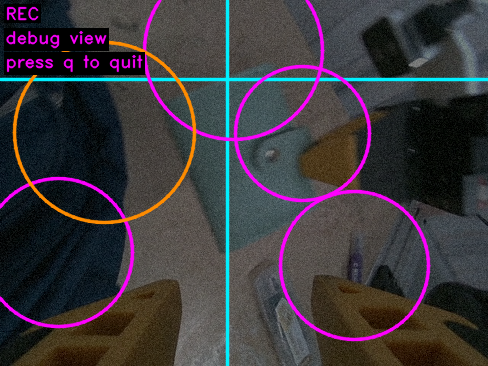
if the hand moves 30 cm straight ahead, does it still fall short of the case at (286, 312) No.
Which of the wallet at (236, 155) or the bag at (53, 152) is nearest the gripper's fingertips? The wallet.
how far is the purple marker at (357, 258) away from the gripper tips 37.0 cm.
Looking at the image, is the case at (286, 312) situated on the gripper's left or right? Right.
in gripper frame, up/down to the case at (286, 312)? Down by 18.4 cm.
